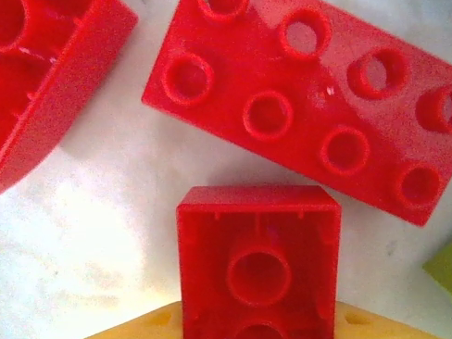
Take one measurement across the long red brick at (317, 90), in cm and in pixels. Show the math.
Physical size ≈ 3.1 cm
Endpoints: (283, 166), (351, 16)
Apparent size = √((351 − 283)² + (166 − 16)²) = 165 px
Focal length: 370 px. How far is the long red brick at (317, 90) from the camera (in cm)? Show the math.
Distance from the camera = focal length × physical size / apparent size = 370 × 3.1 / 165 = 7.0 cm
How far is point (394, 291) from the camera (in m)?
0.098
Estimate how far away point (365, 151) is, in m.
0.069
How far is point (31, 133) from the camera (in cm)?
7.1
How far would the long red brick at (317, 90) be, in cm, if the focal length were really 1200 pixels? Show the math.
Distance from the camera = focal length × physical size / apparent size = 1200 × 3.1 / 165 = 22.5 cm
